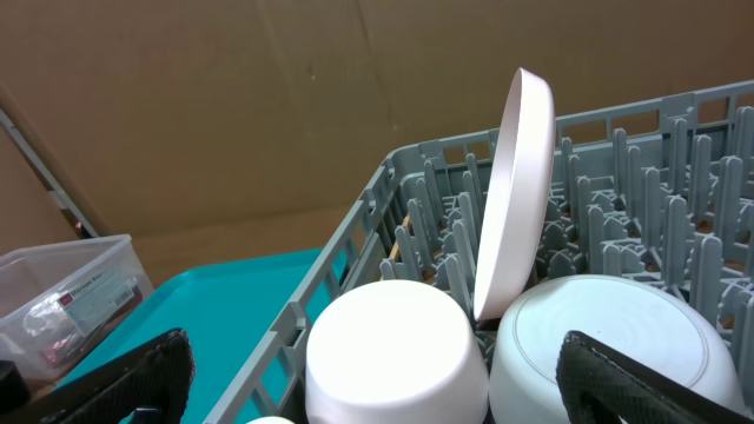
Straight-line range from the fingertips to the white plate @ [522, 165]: 14.7 cm.
